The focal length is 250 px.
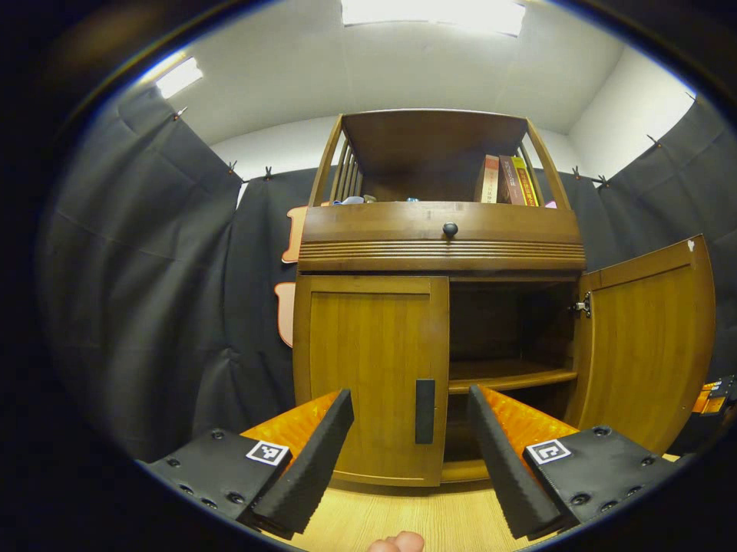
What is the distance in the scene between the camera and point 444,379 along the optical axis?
365 mm

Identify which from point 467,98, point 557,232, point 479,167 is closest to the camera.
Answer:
point 557,232

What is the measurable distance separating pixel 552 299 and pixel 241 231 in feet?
4.222

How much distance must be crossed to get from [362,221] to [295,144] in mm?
2017

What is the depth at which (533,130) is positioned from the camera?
0.469 metres

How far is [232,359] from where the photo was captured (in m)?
0.944

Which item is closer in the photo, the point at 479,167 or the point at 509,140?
the point at 509,140

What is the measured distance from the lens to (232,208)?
1124 mm

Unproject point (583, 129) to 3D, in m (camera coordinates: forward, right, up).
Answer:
(1.118, 1.775, 1.504)

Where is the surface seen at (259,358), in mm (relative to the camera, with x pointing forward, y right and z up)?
(1018, -524, -428)

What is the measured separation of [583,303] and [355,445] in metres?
0.540

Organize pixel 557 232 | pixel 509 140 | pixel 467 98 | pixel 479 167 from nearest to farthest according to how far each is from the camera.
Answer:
1. pixel 557 232
2. pixel 509 140
3. pixel 479 167
4. pixel 467 98

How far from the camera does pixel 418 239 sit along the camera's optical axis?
427 mm

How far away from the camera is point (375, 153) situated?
793 mm

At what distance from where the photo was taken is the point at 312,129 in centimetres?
189.9

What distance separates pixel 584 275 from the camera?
33.0 centimetres

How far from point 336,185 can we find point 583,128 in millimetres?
2302

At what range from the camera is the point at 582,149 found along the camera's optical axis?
124.7 centimetres

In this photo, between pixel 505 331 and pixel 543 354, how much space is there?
18.6cm

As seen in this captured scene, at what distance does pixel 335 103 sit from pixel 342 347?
2.441m

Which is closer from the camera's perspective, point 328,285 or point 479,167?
point 328,285

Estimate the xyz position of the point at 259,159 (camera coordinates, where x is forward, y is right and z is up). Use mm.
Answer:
(1953, -1098, 1243)

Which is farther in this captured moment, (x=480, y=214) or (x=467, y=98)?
(x=467, y=98)
